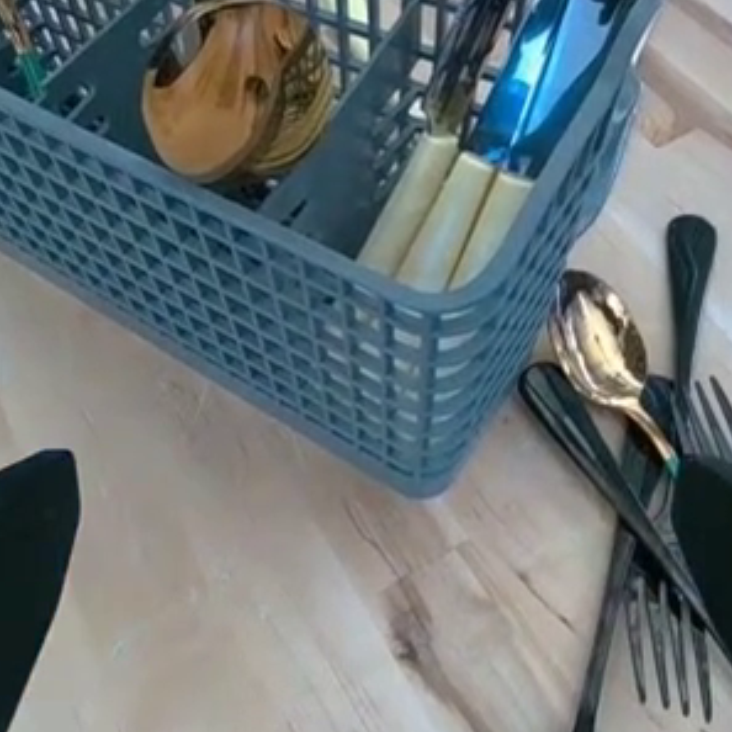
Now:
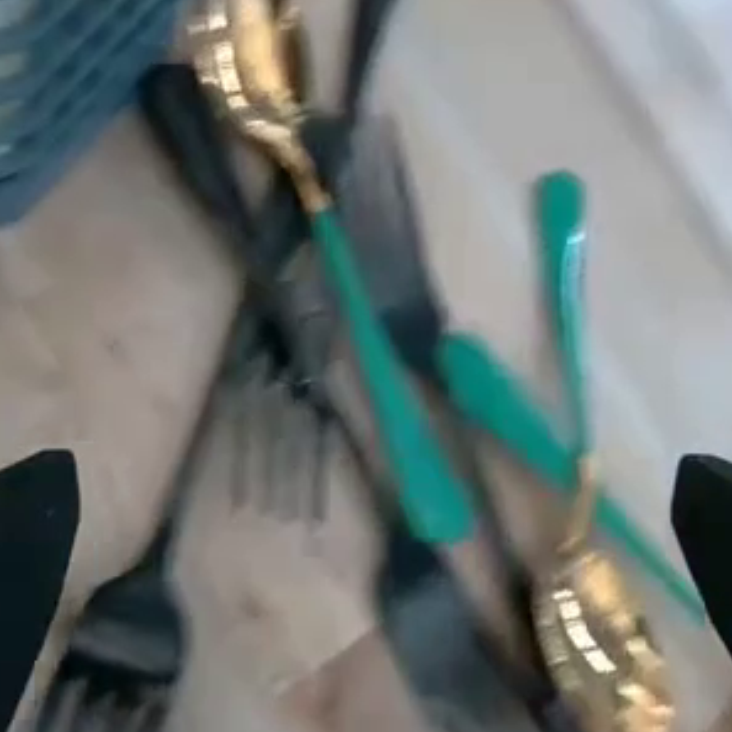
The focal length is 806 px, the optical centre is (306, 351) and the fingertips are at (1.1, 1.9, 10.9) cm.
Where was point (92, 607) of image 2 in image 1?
out of view
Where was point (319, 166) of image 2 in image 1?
[661, 424]
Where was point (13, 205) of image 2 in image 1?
[444, 479]
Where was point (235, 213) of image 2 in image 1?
[602, 466]
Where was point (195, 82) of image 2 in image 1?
[558, 372]
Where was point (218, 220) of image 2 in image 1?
[589, 473]
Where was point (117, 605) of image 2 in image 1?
out of view
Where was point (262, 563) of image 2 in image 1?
out of view
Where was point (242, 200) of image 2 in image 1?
[606, 455]
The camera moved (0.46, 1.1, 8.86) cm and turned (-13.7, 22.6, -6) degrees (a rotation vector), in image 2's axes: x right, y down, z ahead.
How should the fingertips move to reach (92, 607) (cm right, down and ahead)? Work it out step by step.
Same point in image 1: out of view, so can't triangulate
Depth ~ 17.3 cm
Right of the camera = (x - centre x) * depth / focal length = (92 - 306) * 17.3 / 806 = -4.6 cm
Down from the camera = (y - centre y) * depth / focal length = (607 - 351) * 17.3 / 806 = 5.5 cm
Offset = (right, down, depth) - fingertips = (-4.6, 5.5, 17.3) - (1.1, 1.9, 10.9) = (-5.7, 3.6, 6.4) cm
Would closing now pinch that exact spot? no
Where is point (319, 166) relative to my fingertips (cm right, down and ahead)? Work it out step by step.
Same point in image 1: (661, 424)
Lens distortion: small
Without the rotation = (661, 424) rotated by (13.7, -22.6, 6) degrees = (323, 248)
Disparity in y = 248 - 166 = 82 px
Pixels from centre = 248 - 351 = -103 px
Depth = (focal length * move down - pixels from centre * move ahead) / disparity = (806 * 1.1 - (-103) * 8.86) / 82 = (886.6 - (-912.58)) / 82 = 1799.18 / 82 = 21.9 cm
Right of the camera = (x - centre x) * depth / focal length = (319 - 306) * 21.9 / 806 = 0.4 cm
Down from the camera = (y - centre y) * depth / focal length = (166 - 351) * 21.9 / 806 = -5.0 cm
Offset = (right, down, depth) - fingertips = (0.4, -5.0, 21.9) - (1.1, 1.9, 10.9) = (-0.7, -6.9, 11.0) cm
Would closing now pinch that exact spot? no
